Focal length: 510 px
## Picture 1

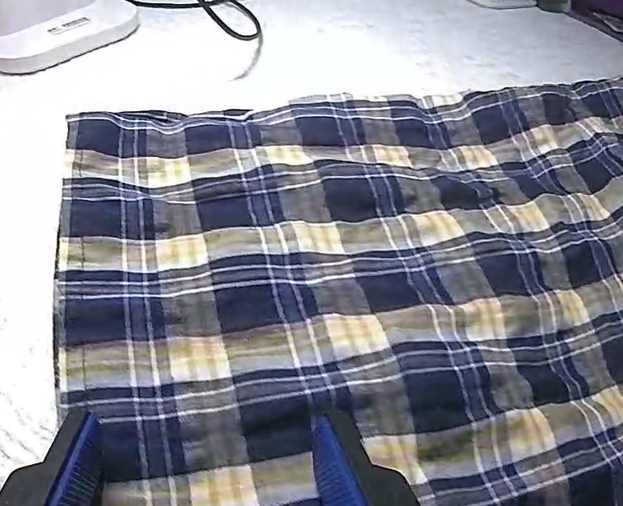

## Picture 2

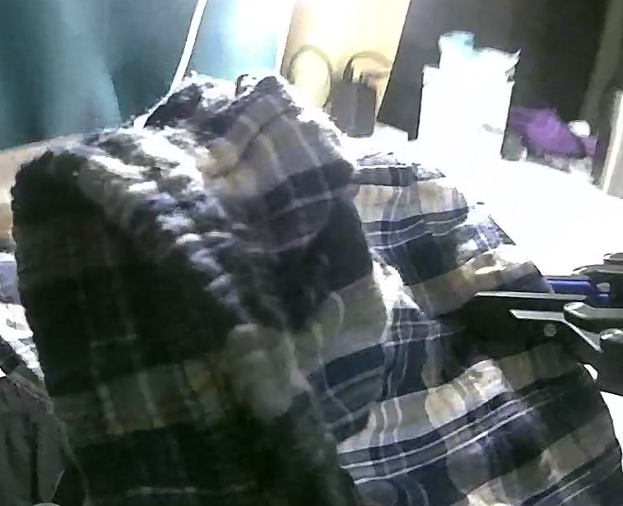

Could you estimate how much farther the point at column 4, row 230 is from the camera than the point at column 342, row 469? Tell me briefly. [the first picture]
The point at column 4, row 230 is 0.072 meters farther back.
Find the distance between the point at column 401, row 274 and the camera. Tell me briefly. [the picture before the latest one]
It's roughly 0.167 meters from the lens.
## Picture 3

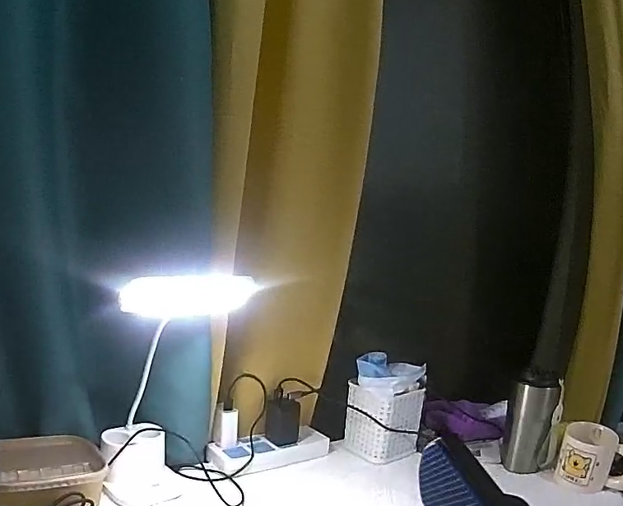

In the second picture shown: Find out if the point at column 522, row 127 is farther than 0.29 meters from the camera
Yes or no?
Yes
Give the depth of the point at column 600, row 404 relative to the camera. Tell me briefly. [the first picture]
It's 0.147 meters away.
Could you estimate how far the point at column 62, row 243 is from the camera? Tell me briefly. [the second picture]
Around 0.069 meters.
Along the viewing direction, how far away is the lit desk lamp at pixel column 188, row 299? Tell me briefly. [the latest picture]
Its depth is about 0.506 meters.
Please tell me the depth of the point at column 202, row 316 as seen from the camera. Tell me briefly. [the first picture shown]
It's roughly 0.147 meters from the lens.
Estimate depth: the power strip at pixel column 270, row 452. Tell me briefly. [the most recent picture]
About 0.686 meters from the camera.
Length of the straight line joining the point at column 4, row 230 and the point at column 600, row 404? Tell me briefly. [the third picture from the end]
Close to 0.226 meters.
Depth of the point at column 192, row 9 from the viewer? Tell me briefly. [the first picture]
Its depth is about 0.318 meters.
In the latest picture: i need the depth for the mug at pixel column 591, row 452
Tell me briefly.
0.619 meters.
